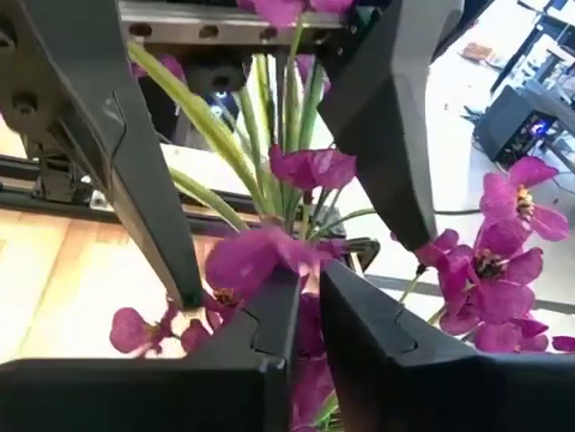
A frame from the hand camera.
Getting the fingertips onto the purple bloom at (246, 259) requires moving 1.9 centimetres left, 0.7 centimetres up and 0.3 centimetres back.
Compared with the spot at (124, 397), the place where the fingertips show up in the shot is higher.
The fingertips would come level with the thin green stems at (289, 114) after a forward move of 5.2 centimetres.
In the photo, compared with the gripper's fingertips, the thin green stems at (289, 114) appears higher.
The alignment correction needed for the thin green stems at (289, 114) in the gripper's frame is 0.7 centimetres left and 3.9 centimetres up.
